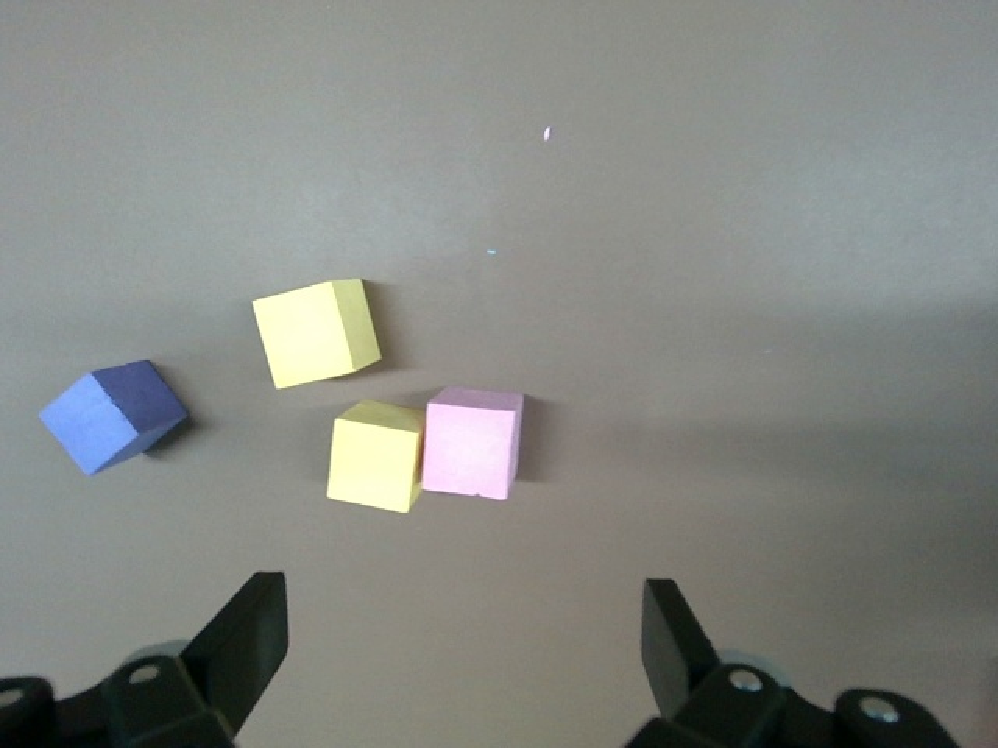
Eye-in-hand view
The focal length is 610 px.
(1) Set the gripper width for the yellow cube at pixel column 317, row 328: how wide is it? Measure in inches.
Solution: The yellow cube at pixel column 317, row 328: about 3.1in.
